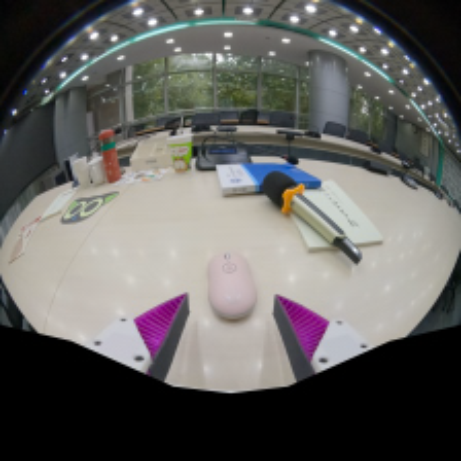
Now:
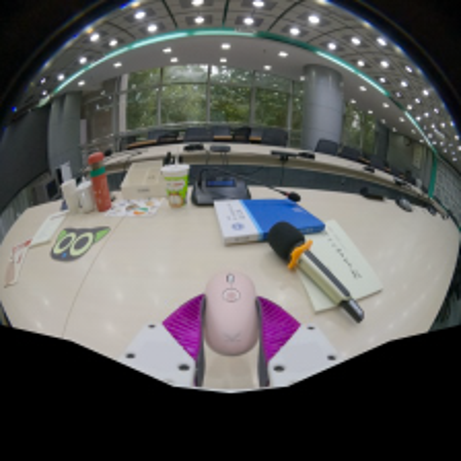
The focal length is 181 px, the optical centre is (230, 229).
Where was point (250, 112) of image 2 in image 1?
[257, 97]
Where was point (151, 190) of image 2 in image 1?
[158, 161]
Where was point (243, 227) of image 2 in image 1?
[241, 180]
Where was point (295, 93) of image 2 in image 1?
[301, 78]
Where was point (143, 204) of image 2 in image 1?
[150, 173]
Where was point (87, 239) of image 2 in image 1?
[97, 203]
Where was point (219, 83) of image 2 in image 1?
[225, 70]
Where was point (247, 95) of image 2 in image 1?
[254, 81]
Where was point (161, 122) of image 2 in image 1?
[169, 110]
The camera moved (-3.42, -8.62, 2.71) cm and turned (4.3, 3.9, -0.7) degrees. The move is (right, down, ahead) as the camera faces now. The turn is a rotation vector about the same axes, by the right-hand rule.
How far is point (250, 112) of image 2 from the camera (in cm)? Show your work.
Match in image 1: (257, 97)
Lens distortion: too large to triangulate
Estimated depth ≈ 449.3 cm
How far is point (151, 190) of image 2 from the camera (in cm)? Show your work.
Match in image 1: (158, 161)
Lens distortion: too large to triangulate
Estimated depth ≈ 63.1 cm
